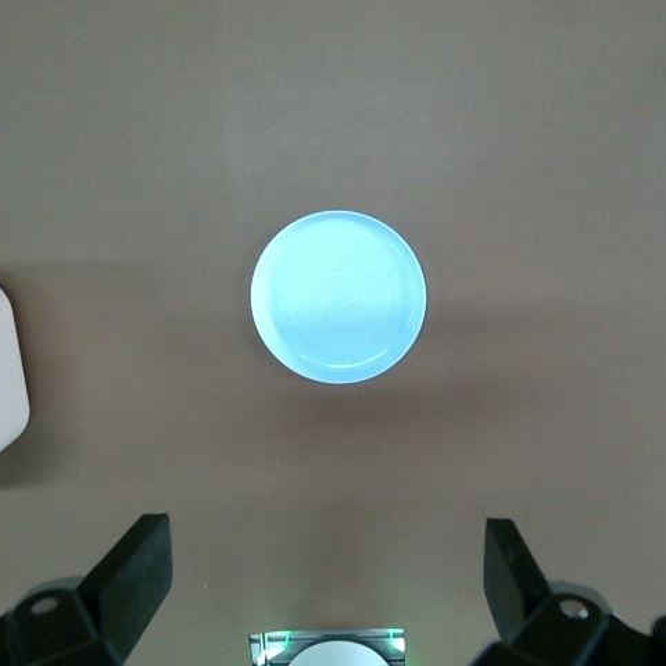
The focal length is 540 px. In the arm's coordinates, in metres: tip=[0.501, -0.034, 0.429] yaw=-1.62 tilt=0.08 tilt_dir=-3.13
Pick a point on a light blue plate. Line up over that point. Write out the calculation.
Light blue plate: at (339, 287)
Spot straight below the gripper: (352, 312)
Gap right in the picture ≈ -0.013 m
Gap up in the picture ≈ 0.026 m
Picture right, in the arm's axes = (cos(yaw), sin(yaw)) = (cos(-1.62), sin(-1.62)) = (-0.049, -0.999)
Picture up, in the arm's axes = (-sin(yaw), cos(yaw)) = (0.999, -0.049)
Move = gap right × picture right + gap up × picture up = -0.013 × (-0.049, -0.999) + 0.026 × (0.999, -0.049) = (0.027, 0.012) m
New position = tip + move = (0.501, -0.034) + (0.027, 0.012) = (0.528, -0.022) m
Distance to move = √(0.027² + 0.012²) = 0.030 m
Lined up to begin with (within 0.02 m)? 0.030 ≥ 0.02, so no
